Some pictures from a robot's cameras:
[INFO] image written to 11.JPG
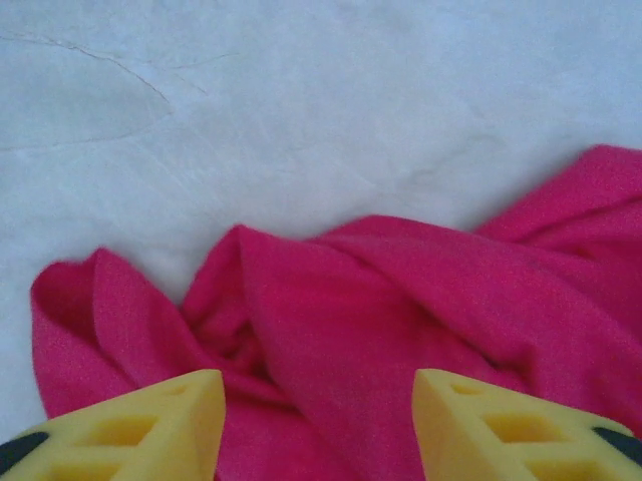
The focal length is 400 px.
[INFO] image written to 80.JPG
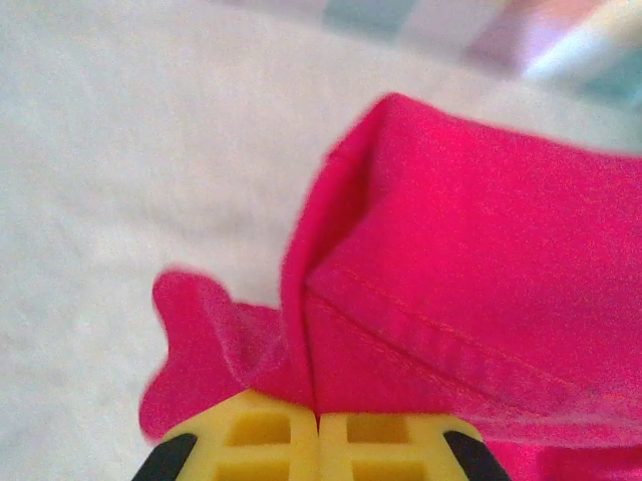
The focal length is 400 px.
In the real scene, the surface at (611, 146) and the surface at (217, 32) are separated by 20 inches, point to point.
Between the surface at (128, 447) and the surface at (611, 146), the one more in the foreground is the surface at (128, 447).
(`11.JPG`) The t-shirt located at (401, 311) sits 7 inches from the camera.
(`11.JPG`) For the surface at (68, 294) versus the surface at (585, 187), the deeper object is the surface at (585, 187).
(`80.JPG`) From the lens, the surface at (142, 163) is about 14 inches away.
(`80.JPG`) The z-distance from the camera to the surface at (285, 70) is 16 inches.
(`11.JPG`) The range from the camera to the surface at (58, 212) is 6 inches.
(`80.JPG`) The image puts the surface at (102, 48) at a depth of 15 inches.
